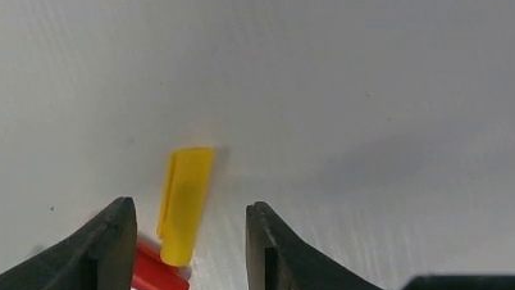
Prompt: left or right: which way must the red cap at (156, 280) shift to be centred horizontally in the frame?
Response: Right.

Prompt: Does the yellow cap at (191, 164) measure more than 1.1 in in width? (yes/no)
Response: No.

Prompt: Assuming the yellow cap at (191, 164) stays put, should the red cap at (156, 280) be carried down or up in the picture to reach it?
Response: Up.

